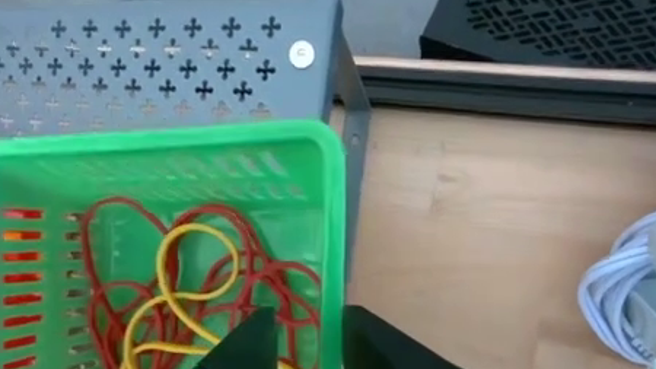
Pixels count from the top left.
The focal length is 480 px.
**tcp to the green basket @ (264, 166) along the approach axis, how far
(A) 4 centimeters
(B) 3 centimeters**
B

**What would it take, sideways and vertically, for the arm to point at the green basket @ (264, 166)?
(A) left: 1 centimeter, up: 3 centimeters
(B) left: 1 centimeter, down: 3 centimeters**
A

